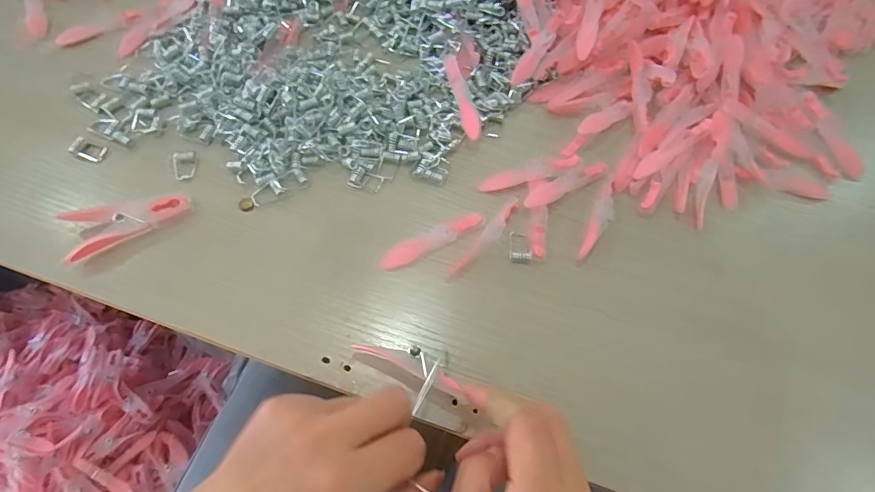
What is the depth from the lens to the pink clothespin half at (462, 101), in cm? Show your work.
Edge pixels: (448, 55), (477, 140)
True size across the line of sight ≈ 7.0 cm
Apparent size = √((477 - 448)² + (140 - 55)²) = 90 px
Focal length ≈ 470 px
Depth = focal length · true size / apparent size = 470 · 7.0 / 90 = 36.6 cm
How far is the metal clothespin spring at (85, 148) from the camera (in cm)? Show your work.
Edge pixels: (71, 144), (105, 157)
True size across the line of sight ≈ 2.7 cm
Apparent size = √((105 - 71)² + (157 - 144)²) = 36 px
Depth = focal length · true size / apparent size = 470 · 2.7 / 36 = 35.2 cm
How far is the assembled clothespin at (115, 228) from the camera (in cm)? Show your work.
Edge pixels: (58, 219), (188, 198)
True size across the line of sight ≈ 8.8 cm
Apparent size = √((188 - 58)² + (219 - 198)²) = 132 px
Depth = focal length · true size / apparent size = 470 · 8.8 / 132 = 31.3 cm
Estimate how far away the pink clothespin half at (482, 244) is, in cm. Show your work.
Edge pixels: (516, 198), (449, 281)
True size across the line of sight ≈ 7.5 cm
Apparent size = √((516 - 449)² + (281 - 198)²) = 107 px
Depth = focal length · true size / apparent size = 470 · 7.5 / 107 = 32.9 cm
